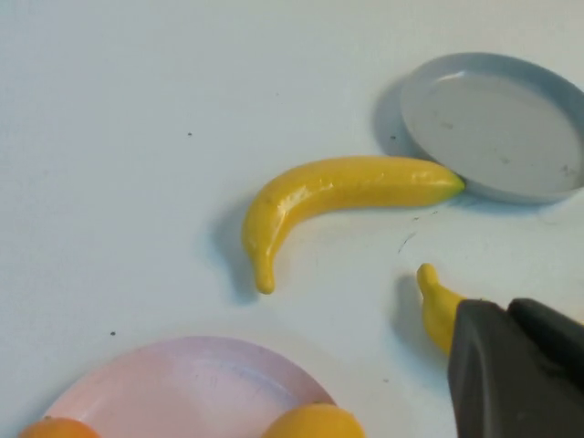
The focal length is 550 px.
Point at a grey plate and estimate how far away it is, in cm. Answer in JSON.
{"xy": [495, 118], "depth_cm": 49.6}
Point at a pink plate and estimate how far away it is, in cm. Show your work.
Location: (203, 387)
Edges: (72, 387), (321, 387)
Apparent size = 321 - 72 = 249 px
Actual size ~ 14.2 cm
Distance from the camera = focal length * actual size / apparent size = 550 * 14.2 / 249 = 31.4 cm
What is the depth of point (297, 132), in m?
0.479
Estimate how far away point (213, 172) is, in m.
0.446
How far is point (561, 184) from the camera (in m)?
0.445
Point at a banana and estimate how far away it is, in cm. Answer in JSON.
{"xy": [317, 187], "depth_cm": 40.0}
